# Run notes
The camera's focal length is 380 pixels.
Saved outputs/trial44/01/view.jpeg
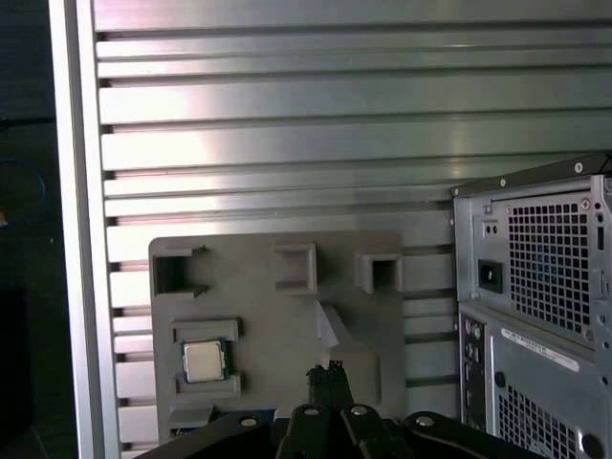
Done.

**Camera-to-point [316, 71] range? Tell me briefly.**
The camera sees point [316, 71] at a depth of 33.2 centimetres.

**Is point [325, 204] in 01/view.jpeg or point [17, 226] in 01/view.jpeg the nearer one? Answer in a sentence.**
Comparing point [325, 204] in 01/view.jpeg and point [17, 226] in 01/view.jpeg, the smaller distance from the camera belongs to point [325, 204] in 01/view.jpeg.

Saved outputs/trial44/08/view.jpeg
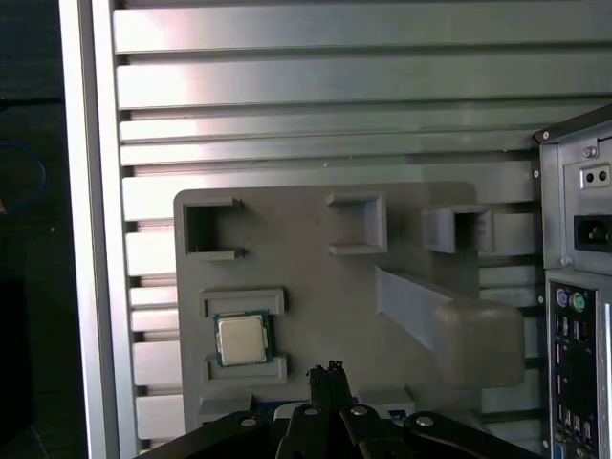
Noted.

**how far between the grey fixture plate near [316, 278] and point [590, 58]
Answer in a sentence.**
The distance from the grey fixture plate near [316, 278] to point [590, 58] is 26.6 centimetres.

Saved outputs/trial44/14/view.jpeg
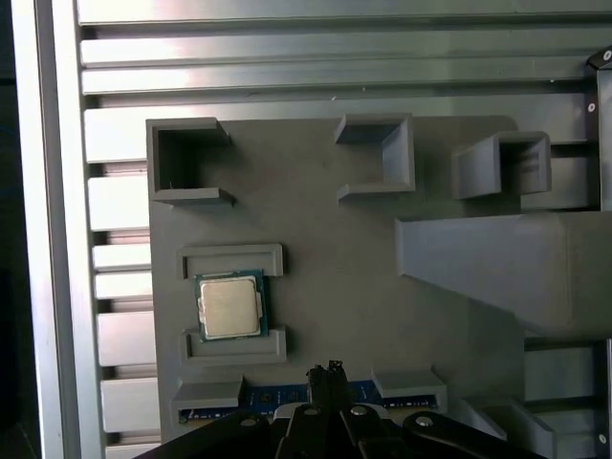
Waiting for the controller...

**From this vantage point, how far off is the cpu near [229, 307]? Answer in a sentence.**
Measured from the camera, the cpu near [229, 307] is 20.4 centimetres away.

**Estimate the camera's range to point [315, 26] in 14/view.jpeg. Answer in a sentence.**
The camera sees point [315, 26] in 14/view.jpeg at a depth of 22.4 centimetres.

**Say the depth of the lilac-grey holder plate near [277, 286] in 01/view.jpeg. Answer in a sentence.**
Seen from the camera, the lilac-grey holder plate near [277, 286] in 01/view.jpeg lies at a depth of 30.1 centimetres.

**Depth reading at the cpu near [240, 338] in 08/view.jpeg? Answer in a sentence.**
The camera is separated from the cpu near [240, 338] in 08/view.jpeg by 25.5 centimetres.

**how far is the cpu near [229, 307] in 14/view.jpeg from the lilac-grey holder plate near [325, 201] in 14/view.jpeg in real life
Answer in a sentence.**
Measured point to point, the lilac-grey holder plate near [325, 201] in 14/view.jpeg and the cpu near [229, 307] in 14/view.jpeg are 8.0 centimetres apart.

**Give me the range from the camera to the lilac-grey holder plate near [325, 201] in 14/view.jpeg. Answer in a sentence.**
As far as I can tell, the lilac-grey holder plate near [325, 201] in 14/view.jpeg is 21.9 centimetres from the camera.

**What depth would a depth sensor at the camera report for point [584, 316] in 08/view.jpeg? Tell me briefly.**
Point [584, 316] in 08/view.jpeg sits 24.0 centimetres from the camera.

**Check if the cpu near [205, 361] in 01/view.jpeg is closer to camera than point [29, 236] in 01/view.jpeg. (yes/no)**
yes

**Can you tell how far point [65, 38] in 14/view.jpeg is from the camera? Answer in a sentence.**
The range from the camera to point [65, 38] in 14/view.jpeg is 21.7 centimetres.

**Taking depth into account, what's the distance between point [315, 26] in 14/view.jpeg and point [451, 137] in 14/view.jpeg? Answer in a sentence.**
The vector from point [315, 26] in 14/view.jpeg to point [451, 137] in 14/view.jpeg has a length of 10.5 centimetres.

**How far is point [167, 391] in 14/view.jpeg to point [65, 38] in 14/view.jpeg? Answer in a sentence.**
A string stretched from point [167, 391] in 14/view.jpeg to point [65, 38] in 14/view.jpeg would measure 21.3 centimetres.

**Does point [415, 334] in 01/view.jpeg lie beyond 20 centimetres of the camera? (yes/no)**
yes

